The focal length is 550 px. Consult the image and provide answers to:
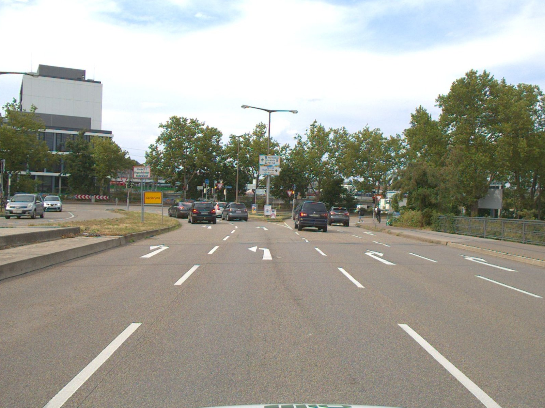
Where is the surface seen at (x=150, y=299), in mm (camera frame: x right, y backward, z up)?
(-1831, -8280, -1361)

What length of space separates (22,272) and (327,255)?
26.8ft

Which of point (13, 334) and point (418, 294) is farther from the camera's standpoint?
point (418, 294)

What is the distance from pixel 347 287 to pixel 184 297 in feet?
9.84

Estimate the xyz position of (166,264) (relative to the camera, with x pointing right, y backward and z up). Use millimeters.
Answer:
(-2434, -12612, -1325)

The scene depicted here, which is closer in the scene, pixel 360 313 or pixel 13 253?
pixel 360 313

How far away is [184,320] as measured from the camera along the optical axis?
22.5 ft

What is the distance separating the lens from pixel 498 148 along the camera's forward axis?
243 ft

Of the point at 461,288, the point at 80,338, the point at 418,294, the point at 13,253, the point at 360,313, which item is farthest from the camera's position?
the point at 13,253

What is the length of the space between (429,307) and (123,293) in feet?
15.5

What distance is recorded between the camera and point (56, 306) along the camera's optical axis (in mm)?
7670

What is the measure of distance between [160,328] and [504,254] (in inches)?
614

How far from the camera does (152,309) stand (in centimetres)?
755

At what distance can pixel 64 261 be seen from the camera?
13.0 m

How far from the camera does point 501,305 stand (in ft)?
28.4

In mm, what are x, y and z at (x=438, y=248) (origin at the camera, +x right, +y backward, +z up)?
(6393, -21118, -1649)

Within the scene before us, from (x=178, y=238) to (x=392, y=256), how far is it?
9.39m

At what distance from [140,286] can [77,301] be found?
1.52 meters

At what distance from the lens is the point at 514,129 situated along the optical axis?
73.9 meters

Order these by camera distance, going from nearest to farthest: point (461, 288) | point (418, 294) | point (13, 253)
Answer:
point (418, 294)
point (461, 288)
point (13, 253)

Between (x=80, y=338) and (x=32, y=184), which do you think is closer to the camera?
(x=80, y=338)

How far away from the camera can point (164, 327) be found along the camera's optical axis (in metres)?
6.47

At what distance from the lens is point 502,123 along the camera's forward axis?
7412 centimetres
